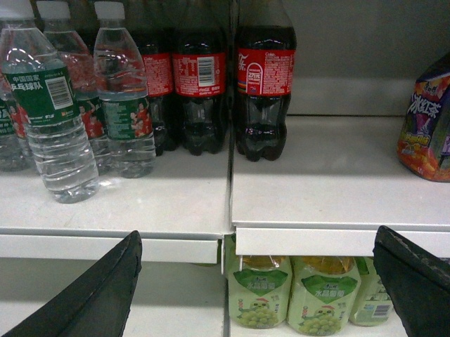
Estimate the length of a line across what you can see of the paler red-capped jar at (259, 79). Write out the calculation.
Physical size ~ 7.9 cm
Edges: (235, 79), (291, 81)
Size in pixels = sqrt((291 - 235)**2 + (81 - 79)**2) = 56 px
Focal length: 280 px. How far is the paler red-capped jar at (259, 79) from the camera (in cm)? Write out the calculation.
Depth = focal length * physical size / size in pixels = 280 * 7.9 / 56 = 39.5 cm
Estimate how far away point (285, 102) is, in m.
0.40
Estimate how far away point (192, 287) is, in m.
0.55
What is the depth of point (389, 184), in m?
0.39
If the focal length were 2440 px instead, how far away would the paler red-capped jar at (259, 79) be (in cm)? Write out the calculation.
Depth = focal length * physical size / size in pixels = 2440 * 7.9 / 56 = 344.2 cm
